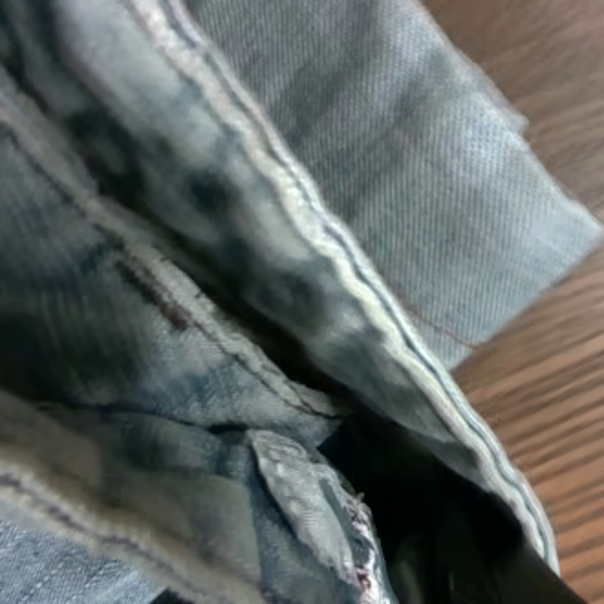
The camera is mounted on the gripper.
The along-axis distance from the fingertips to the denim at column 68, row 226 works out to 25 mm.
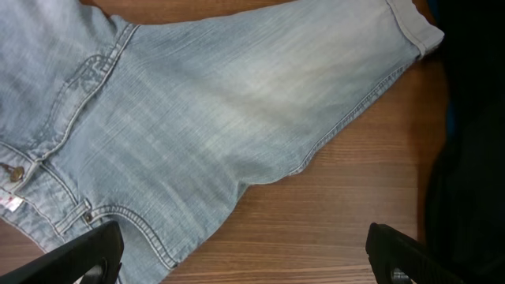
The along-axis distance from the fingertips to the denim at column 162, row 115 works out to 217 mm.
